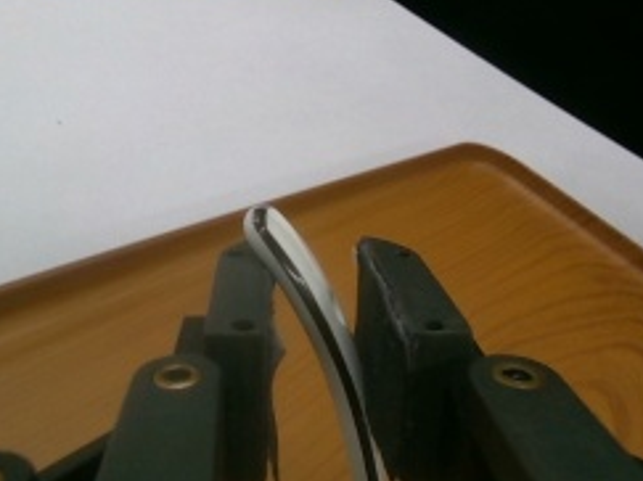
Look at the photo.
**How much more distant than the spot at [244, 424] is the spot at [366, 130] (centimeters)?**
28.4 cm

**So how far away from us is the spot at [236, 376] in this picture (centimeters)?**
7.3 cm

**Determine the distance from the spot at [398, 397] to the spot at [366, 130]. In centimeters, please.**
29.7 cm

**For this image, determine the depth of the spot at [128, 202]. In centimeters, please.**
22.3 cm

